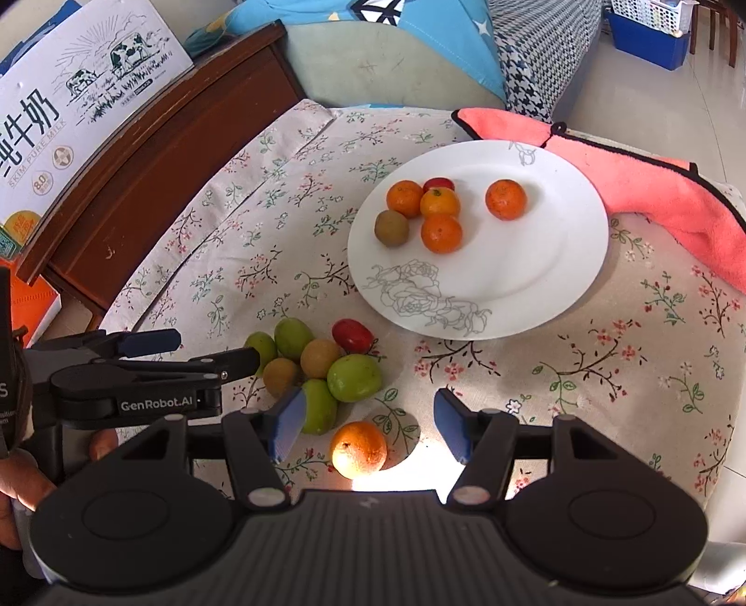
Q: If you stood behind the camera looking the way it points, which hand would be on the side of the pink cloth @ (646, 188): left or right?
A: Right
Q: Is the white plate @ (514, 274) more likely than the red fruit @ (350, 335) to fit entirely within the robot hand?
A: No
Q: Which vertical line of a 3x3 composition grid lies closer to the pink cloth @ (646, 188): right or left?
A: Right
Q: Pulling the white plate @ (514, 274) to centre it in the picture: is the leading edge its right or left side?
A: Left
